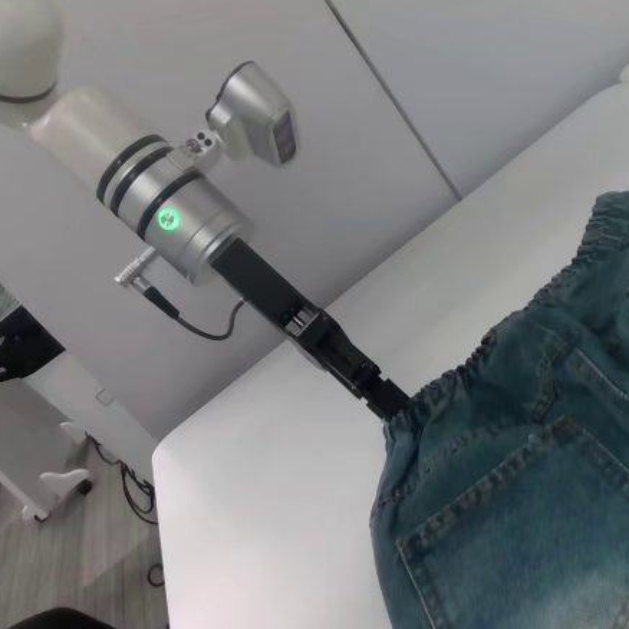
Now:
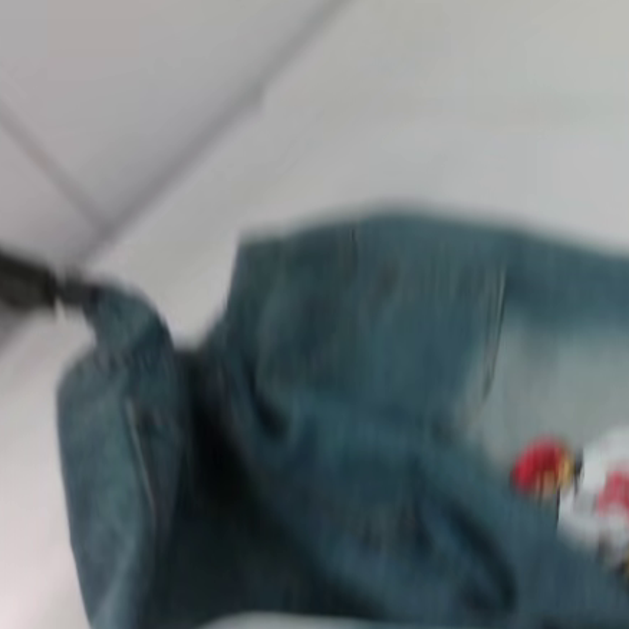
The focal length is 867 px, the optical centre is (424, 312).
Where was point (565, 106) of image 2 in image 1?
out of view
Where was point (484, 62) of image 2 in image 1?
out of view
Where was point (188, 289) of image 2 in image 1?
[538, 236]
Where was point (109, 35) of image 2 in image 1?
out of view
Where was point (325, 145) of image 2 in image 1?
out of view
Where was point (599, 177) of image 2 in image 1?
out of view
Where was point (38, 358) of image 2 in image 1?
[387, 291]
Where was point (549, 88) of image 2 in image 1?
out of view
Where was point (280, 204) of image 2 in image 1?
out of view
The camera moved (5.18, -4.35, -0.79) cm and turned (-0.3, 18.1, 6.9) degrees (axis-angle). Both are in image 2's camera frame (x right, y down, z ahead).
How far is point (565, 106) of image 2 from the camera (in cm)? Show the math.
In image 1: out of view, so can't triangulate
Estimated depth ≈ 58.5 cm
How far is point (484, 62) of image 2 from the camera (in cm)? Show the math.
In image 1: out of view, so can't triangulate
Estimated depth ≈ 70.0 cm
